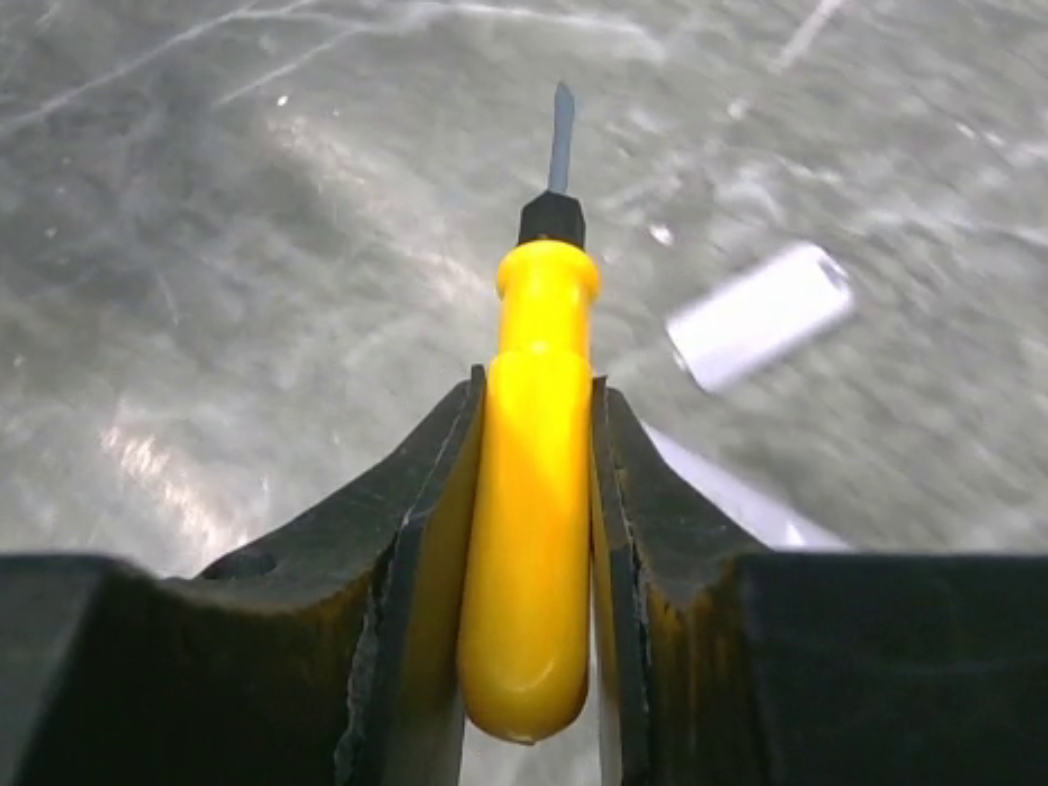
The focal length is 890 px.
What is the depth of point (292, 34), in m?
0.32
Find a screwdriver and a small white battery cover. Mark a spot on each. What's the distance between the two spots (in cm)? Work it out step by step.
Screwdriver: at (524, 593), depth ≈ 11.0 cm
Small white battery cover: at (788, 299), depth ≈ 29.9 cm
Offset across the image ≈ 8.8 cm
Depth offset = 29.9 − 11.0 = 18.9 cm
Straight-line distance = √(offset across the image² + depth offset²) = √(8.8² + 18.9²) = 20.8 cm
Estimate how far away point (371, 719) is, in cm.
7.3
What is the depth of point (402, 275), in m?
0.30
